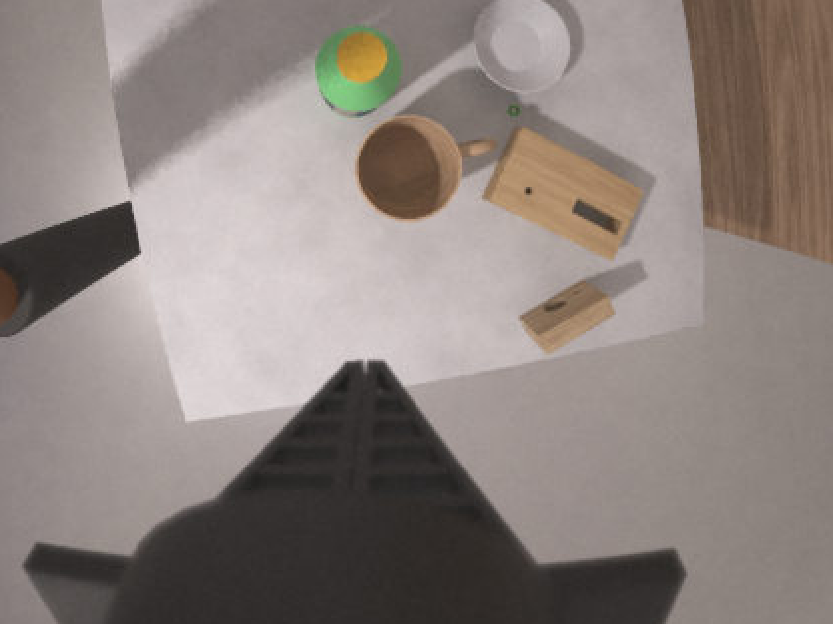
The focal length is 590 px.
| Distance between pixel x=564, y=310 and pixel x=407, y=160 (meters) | 0.198 |
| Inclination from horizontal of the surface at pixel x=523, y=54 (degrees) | 0 |
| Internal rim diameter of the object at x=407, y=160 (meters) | 0.078 |
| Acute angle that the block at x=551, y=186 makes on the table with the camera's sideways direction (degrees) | 24 |
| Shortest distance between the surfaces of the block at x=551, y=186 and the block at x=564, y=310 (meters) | 0.030 |
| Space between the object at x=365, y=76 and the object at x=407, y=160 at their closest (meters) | 0.012 |
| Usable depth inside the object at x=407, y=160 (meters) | 0.081 |
